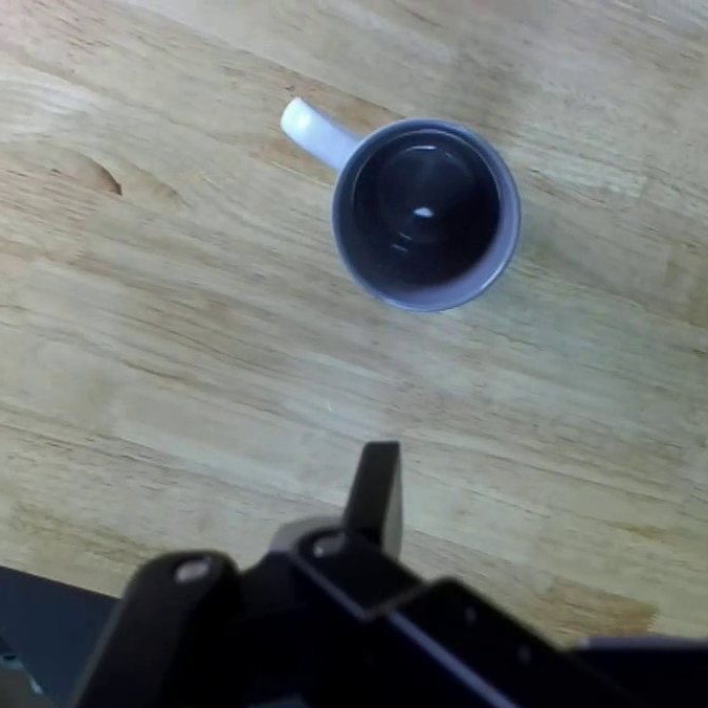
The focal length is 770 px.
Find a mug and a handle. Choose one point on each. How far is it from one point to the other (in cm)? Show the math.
Mug: at (423, 192), depth ~ 45.6 cm
Handle: at (325, 139), depth ~ 34.9 cm
Offset across the image ~ 3.9 cm
Depth offset = 45.6 - 34.9 = 10.7 cm
Total distance = sqrt(offset across the image**2 + depth offset**2) = sqrt(3.9**2 + 10.7**2) = 11.4 cm
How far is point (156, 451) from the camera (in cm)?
50.9
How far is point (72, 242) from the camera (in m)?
0.461
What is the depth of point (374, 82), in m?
0.440
